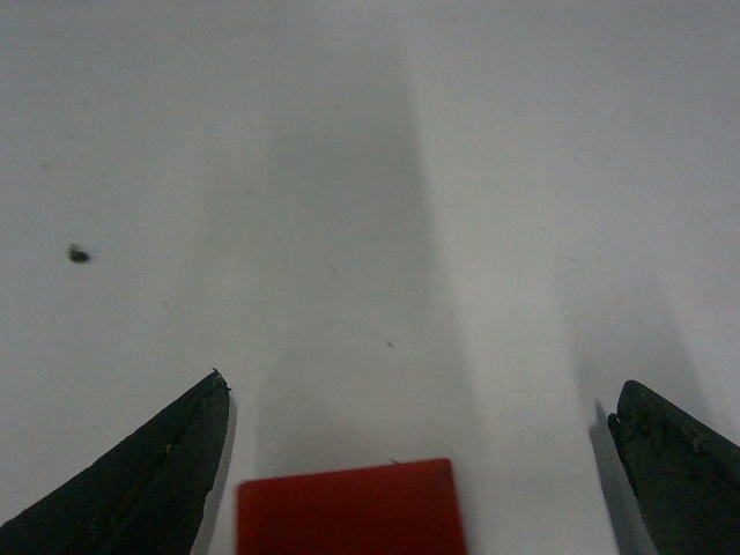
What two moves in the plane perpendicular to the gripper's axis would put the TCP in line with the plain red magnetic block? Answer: left: 0.6 centimeters, down: 1.1 centimeters
